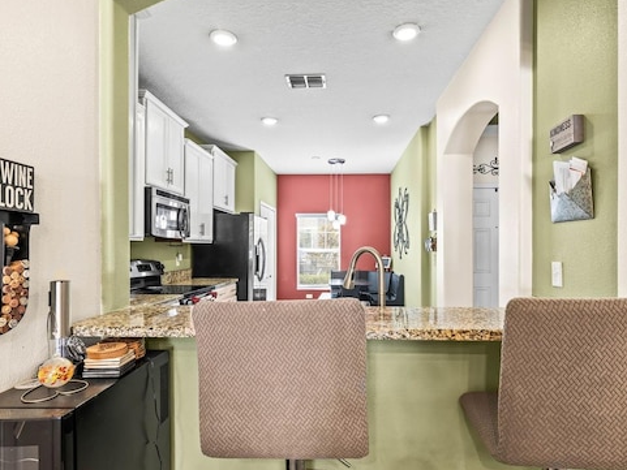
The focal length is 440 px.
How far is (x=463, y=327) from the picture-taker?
1300mm

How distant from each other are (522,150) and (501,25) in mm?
774

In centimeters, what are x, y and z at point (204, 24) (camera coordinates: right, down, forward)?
(-64, -124, 264)

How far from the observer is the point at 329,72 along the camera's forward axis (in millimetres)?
3326

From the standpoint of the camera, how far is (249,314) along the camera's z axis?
42.2 inches

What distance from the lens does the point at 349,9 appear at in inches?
97.9

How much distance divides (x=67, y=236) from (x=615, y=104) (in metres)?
1.96

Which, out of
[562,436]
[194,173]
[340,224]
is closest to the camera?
[562,436]

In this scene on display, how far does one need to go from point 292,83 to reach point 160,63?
99 centimetres

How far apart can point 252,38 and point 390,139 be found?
2780mm

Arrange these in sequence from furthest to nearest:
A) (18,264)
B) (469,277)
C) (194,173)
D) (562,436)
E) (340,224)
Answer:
(340,224), (194,173), (469,277), (18,264), (562,436)

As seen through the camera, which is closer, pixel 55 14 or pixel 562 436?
pixel 562 436

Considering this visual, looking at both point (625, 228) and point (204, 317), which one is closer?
point (204, 317)

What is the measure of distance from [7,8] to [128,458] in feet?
4.26

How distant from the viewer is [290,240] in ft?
24.4

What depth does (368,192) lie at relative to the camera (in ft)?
24.4

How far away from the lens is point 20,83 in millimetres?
1235

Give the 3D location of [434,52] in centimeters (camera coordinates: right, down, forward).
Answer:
(83, -124, 300)

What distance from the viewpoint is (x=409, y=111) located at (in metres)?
4.22

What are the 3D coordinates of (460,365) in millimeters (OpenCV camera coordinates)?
(519, 460, 1515)

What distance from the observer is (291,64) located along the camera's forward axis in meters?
3.20

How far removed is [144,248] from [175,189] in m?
0.70

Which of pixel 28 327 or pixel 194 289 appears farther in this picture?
pixel 194 289
